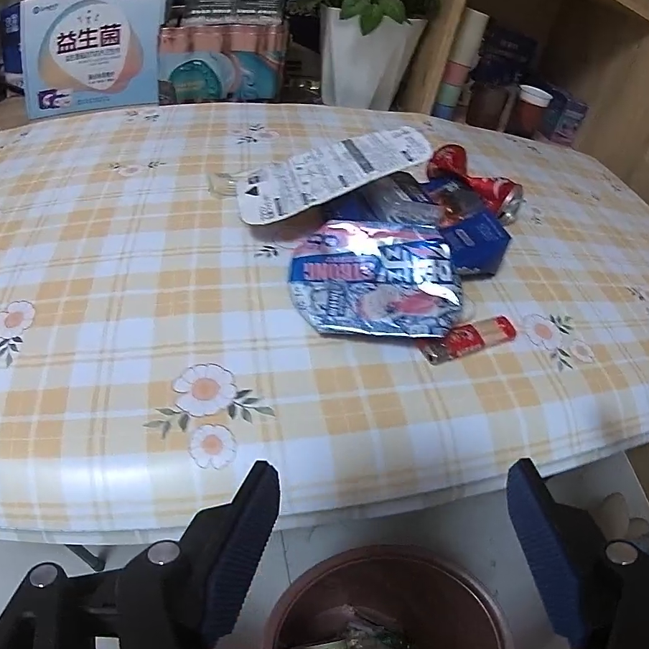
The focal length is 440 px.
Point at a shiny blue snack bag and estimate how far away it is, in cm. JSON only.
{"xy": [383, 277], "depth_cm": 30.9}
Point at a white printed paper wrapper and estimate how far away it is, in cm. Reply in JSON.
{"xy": [278, 190], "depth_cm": 35.5}
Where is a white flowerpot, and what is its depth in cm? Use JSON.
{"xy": [362, 70], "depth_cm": 60.7}
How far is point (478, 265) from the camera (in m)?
0.36
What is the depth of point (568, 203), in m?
0.57
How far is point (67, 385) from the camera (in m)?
0.22
